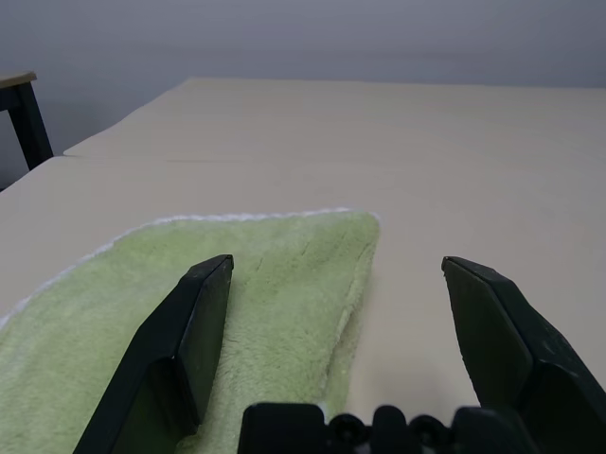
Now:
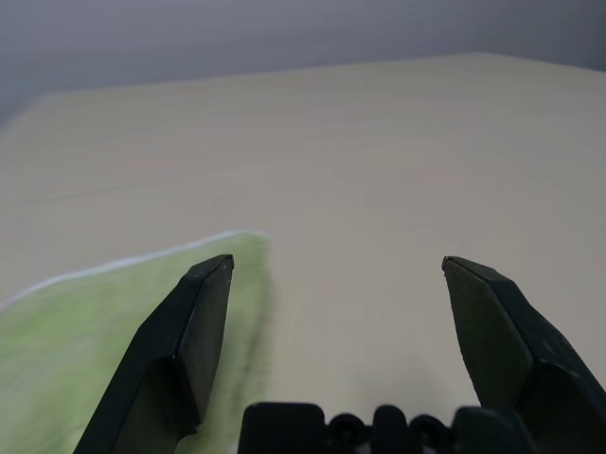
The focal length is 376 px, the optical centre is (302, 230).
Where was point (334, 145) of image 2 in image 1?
[459, 161]
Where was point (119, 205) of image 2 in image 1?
[241, 178]
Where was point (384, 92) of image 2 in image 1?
[525, 118]
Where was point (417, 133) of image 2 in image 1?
[558, 164]
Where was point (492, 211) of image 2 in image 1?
out of view
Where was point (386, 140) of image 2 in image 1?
[520, 166]
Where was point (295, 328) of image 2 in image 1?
[389, 326]
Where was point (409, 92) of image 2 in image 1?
[555, 122]
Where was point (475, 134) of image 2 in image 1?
out of view
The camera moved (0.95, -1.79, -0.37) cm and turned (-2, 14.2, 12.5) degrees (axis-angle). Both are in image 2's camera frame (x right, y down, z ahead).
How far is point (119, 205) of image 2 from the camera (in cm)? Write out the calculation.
In image 1: (241, 178)
Lens distortion: small
Without the rotation = (241, 178) rotated by (2, -14.2, -12.5) degrees = (127, 186)
Disparity in y = 186 - 205 = -19 px
Pixels from centre = 186 - 230 = -44 px
Depth = (focal length * move down - pixels from centre * move ahead) / disparity = (376 * (-1.79) - (-44) * (-0.37)) / (-19) = (-673.04 - 16.28) / (-19) = -689.32 / (-19) = 36.3 cm
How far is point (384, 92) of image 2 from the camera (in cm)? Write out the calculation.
In image 1: (525, 118)
Lens distortion: small
Without the rotation = (525, 118) rotated by (2, -14.2, -12.5) degrees = (389, 83)
Disparity in y = 83 - 92 = -9 px, too small to triangulate
Depth by eye: about 75.0 cm
